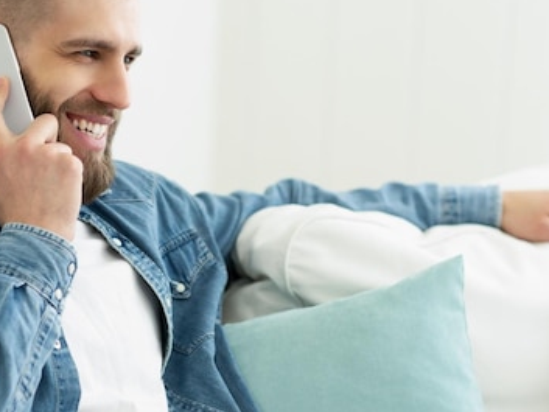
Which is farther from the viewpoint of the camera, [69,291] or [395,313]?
[395,313]

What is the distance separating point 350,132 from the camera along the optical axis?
382 centimetres

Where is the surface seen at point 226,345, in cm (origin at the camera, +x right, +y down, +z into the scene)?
(-7, 21, 187)

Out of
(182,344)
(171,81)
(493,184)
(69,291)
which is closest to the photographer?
(69,291)

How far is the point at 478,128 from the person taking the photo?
371 centimetres

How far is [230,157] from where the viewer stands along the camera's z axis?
3.96 meters

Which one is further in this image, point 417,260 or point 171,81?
point 171,81

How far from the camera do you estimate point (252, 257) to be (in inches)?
79.5

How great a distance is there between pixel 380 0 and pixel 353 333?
6.72ft

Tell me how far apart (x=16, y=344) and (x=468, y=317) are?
2.61 feet

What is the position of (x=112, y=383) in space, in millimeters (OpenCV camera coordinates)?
(-210, 230, 1648)

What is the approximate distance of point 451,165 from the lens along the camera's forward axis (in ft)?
12.3

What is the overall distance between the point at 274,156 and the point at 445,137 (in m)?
0.53

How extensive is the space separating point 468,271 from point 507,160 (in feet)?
5.75

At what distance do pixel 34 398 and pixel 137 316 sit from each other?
240 millimetres

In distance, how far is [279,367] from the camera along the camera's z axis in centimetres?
183

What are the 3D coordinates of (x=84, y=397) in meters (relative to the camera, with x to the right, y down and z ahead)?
(-0.24, 0.24, 1.60)

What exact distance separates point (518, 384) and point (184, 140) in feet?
6.49

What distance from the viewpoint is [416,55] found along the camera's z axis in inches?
146

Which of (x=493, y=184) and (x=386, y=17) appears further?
(x=386, y=17)

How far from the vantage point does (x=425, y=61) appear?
3.71m

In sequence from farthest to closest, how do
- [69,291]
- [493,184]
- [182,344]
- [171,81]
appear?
1. [171,81]
2. [493,184]
3. [182,344]
4. [69,291]

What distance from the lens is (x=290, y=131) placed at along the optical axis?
3.87 meters
